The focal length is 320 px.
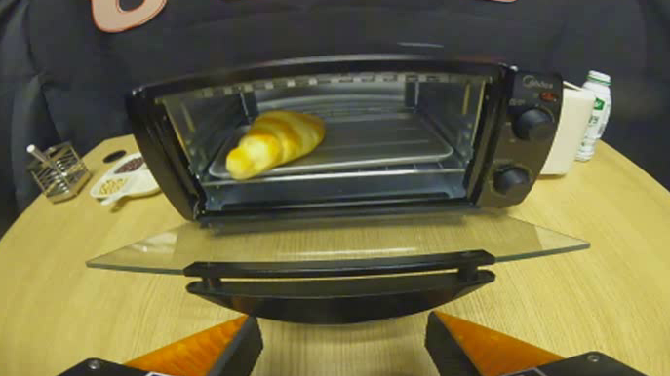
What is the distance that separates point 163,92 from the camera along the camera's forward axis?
0.234 meters

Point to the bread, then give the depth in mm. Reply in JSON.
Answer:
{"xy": [277, 142], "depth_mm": 298}

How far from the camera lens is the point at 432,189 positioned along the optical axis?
12.15 inches

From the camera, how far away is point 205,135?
1.079 feet

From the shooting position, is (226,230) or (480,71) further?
(226,230)

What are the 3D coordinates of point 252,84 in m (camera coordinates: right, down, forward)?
(-0.065, -0.094, 0.234)

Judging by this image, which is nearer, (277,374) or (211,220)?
(277,374)

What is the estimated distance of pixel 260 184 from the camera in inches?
12.69

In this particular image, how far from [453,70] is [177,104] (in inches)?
9.32

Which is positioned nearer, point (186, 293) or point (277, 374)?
point (277, 374)

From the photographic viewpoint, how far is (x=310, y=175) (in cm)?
31.0

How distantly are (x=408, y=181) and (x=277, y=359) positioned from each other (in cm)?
22.0

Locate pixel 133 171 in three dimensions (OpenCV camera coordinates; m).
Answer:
(-0.373, -0.042, 0.507)

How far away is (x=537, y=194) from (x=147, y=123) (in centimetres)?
46.3

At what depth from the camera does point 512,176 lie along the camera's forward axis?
24.6 cm

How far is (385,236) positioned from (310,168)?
10.8 centimetres

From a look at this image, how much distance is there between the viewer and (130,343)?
8.11 inches

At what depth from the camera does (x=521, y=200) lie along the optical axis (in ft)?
0.874

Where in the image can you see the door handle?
(339, 282)
